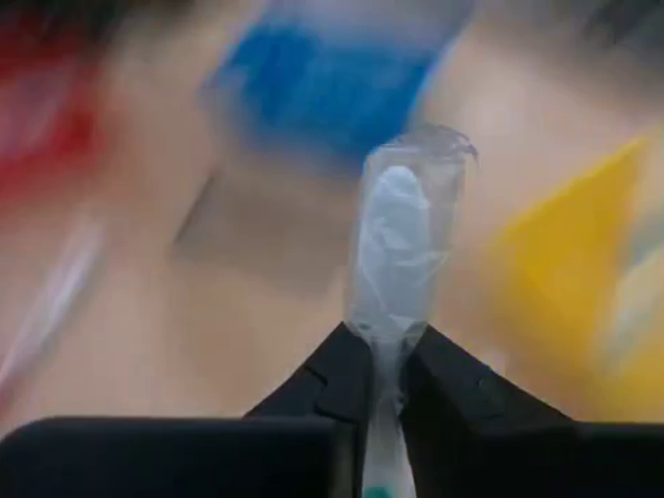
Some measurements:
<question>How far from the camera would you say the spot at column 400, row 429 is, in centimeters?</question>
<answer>9.1 cm</answer>
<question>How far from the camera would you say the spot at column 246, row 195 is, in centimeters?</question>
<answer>32.2 cm</answer>
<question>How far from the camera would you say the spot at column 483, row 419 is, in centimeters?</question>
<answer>5.8 cm</answer>
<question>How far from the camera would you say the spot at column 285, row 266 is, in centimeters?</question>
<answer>28.5 cm</answer>
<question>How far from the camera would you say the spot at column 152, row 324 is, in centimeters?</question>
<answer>27.1 cm</answer>
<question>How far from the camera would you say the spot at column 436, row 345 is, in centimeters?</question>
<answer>8.4 cm</answer>
